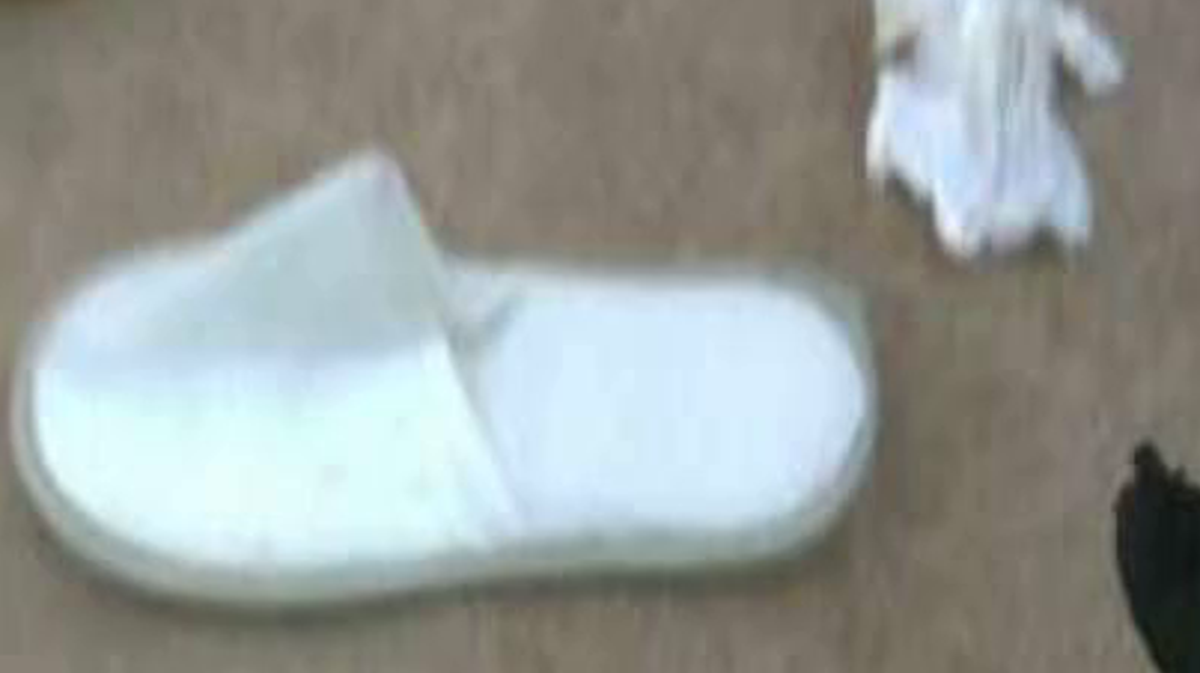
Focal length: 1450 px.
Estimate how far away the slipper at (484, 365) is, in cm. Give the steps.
Actual size ≈ 26.7 cm
Edges: (14, 407), (862, 333)
Size in pixels = √((862 − 14)² + (407 − 333)²) = 851 px
Depth = focal length × actual size / size in pixels = 1450 × 26.7 / 851 = 45.5 cm
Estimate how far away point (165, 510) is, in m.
0.448
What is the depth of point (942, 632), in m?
0.439
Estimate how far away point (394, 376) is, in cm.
45.6
